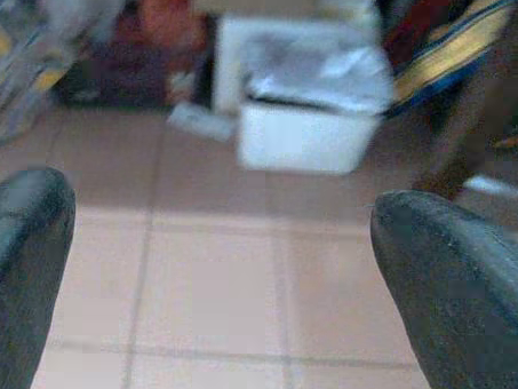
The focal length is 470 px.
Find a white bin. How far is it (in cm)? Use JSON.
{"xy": [295, 139], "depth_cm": 103.9}
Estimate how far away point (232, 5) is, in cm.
107.3
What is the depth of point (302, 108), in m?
0.964
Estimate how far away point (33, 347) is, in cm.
8.1
